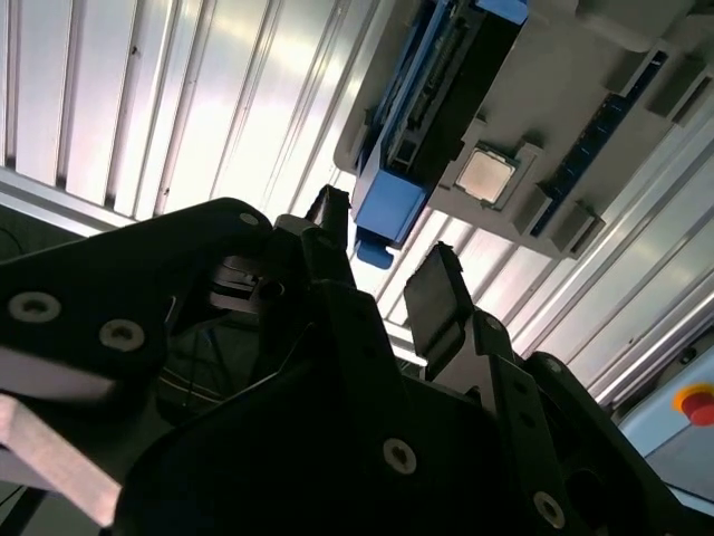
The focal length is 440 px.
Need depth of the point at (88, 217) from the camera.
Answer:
The depth is 37.6 centimetres.
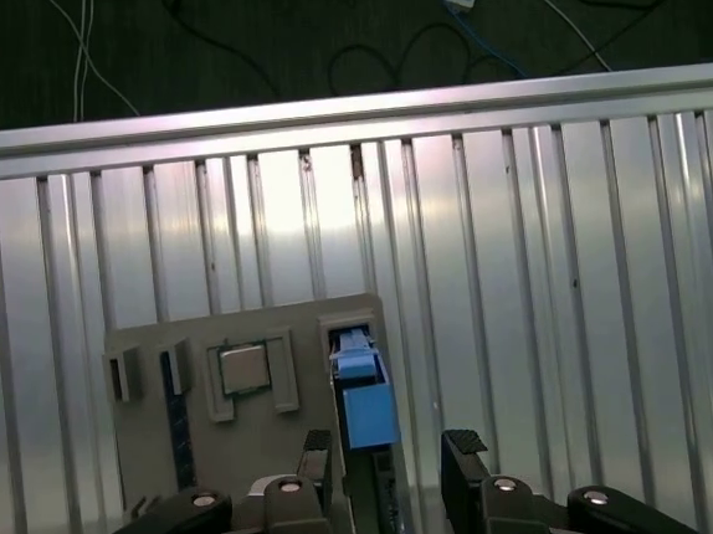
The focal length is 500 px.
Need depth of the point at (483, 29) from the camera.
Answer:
The depth is 123.6 centimetres.
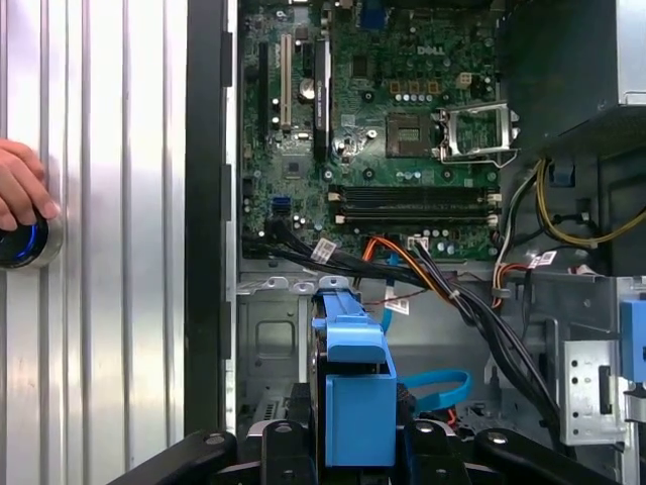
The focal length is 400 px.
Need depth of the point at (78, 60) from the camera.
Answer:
The depth is 39.3 centimetres.
